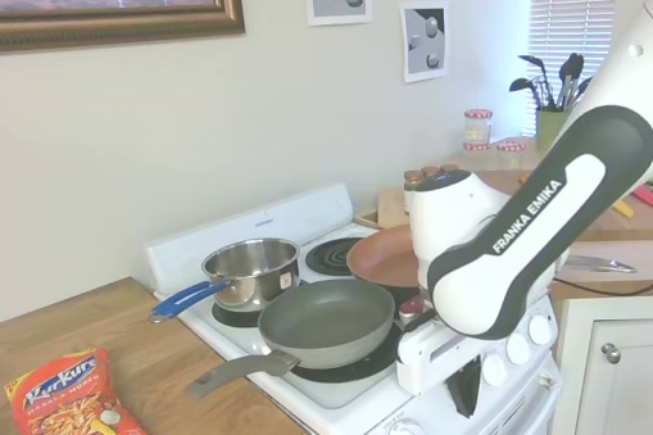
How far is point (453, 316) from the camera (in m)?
0.475
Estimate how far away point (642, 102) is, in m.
0.357
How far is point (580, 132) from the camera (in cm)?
37.2
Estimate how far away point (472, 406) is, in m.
0.699
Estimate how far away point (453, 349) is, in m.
0.633
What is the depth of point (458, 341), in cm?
63.6
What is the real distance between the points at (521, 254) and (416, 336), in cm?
21.9
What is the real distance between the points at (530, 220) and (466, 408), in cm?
37.8
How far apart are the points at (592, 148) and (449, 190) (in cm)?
19.2
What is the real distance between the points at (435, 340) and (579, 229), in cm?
26.5
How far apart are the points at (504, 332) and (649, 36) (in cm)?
26.8
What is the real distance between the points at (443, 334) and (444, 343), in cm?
1.7
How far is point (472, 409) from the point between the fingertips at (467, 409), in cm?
1.0
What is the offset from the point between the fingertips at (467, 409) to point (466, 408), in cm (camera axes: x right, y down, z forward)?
-0.7, -0.9, -2.1
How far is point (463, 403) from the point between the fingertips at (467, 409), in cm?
3.2
